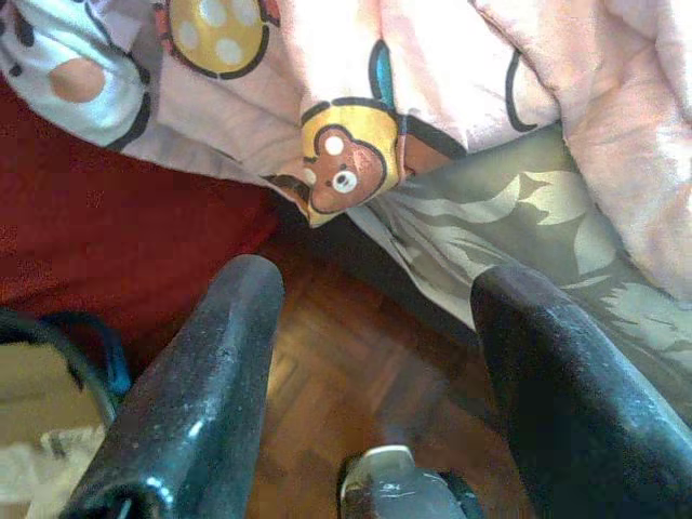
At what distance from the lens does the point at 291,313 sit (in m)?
0.638

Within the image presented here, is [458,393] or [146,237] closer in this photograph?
[146,237]

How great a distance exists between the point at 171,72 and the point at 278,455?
0.499m

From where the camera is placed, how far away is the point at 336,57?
0.215 metres

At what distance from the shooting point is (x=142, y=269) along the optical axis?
49.3 cm

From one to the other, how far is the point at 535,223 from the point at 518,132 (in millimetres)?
60

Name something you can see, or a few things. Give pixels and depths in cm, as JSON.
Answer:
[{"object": "wooden floor", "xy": [357, 378], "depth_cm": 61.5}]

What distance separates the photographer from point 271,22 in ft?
0.766

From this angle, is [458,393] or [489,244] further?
[458,393]

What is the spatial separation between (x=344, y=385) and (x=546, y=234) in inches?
16.28

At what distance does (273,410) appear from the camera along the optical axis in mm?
605

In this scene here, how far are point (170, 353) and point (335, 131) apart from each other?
0.178 meters

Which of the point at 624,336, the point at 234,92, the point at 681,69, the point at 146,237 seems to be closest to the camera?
the point at 681,69

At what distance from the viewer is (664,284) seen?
23.4 centimetres

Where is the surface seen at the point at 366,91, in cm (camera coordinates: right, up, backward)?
(1.0, 8.4, -21.7)

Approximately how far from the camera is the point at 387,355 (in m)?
0.623

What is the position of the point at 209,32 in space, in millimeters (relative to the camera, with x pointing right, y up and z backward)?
(-78, 129, -248)

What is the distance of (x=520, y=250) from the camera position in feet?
0.969
